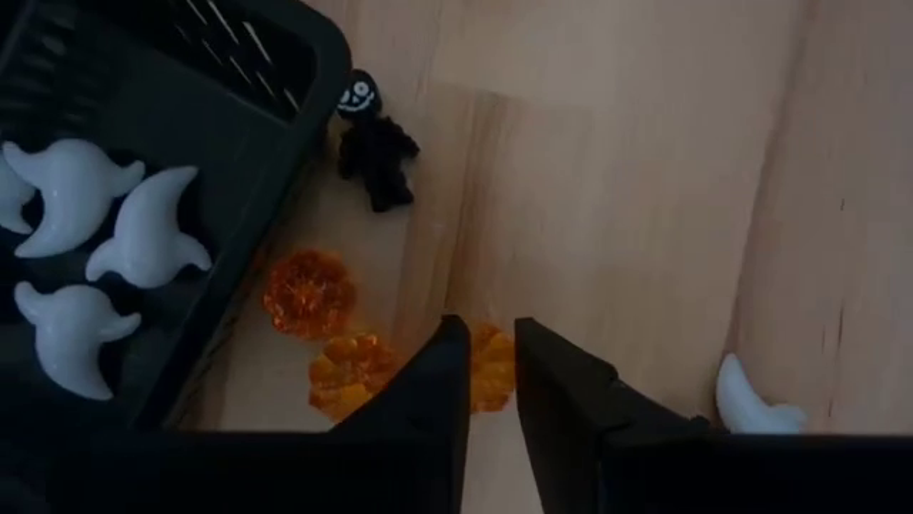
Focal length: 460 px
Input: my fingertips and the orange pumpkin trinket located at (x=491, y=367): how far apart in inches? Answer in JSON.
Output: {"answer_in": 0.5}
